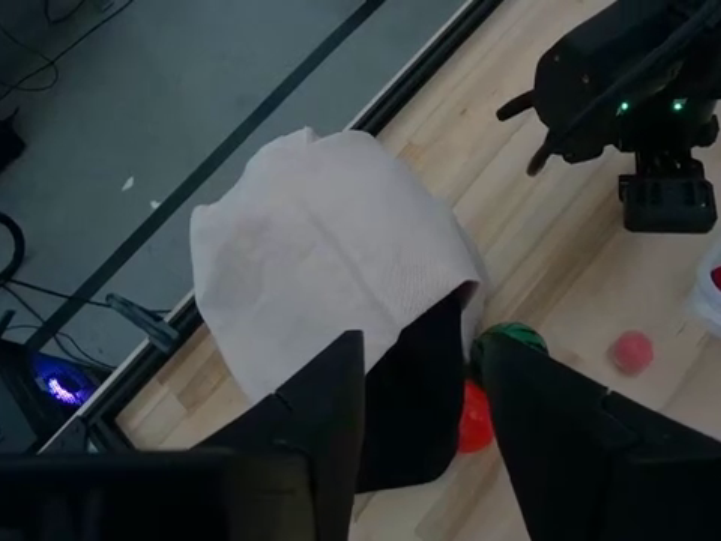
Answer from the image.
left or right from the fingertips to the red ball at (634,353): Right.
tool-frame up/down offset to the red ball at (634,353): Down: 5.5 inches.
